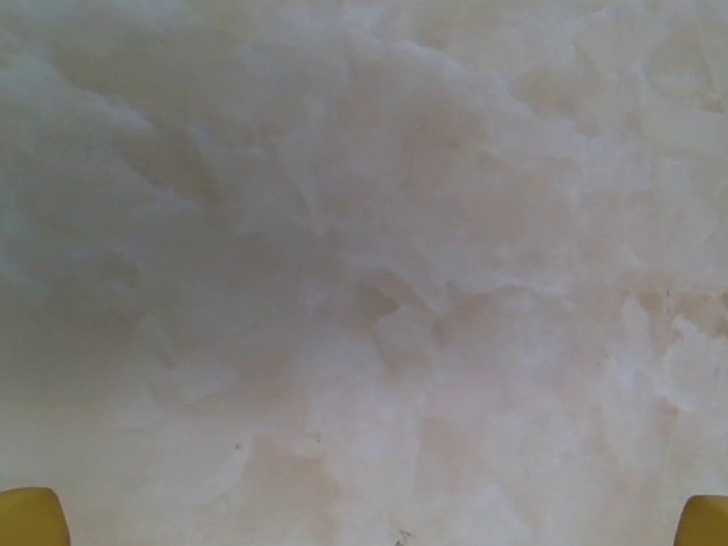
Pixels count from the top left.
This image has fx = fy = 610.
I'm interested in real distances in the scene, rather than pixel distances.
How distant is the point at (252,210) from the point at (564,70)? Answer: 11.1 cm.
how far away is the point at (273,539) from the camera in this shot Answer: 15.6 cm.
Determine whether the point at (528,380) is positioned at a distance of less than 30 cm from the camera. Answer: Yep.
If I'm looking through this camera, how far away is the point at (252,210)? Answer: 16.2 cm.
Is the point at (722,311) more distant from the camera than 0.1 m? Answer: Yep.
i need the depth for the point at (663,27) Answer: 21.3 cm.
